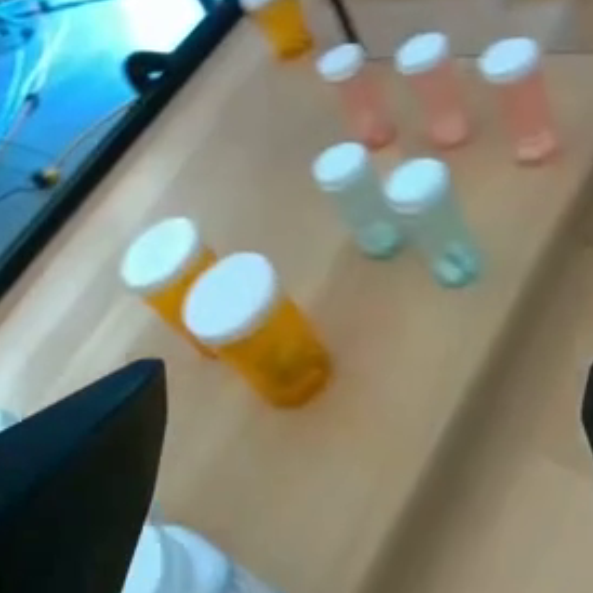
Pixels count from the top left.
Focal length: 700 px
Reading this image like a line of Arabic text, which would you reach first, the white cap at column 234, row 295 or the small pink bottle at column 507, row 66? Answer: the small pink bottle
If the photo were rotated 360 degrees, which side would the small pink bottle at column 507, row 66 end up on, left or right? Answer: right
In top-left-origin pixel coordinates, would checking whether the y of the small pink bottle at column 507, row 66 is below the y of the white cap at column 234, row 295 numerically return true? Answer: yes
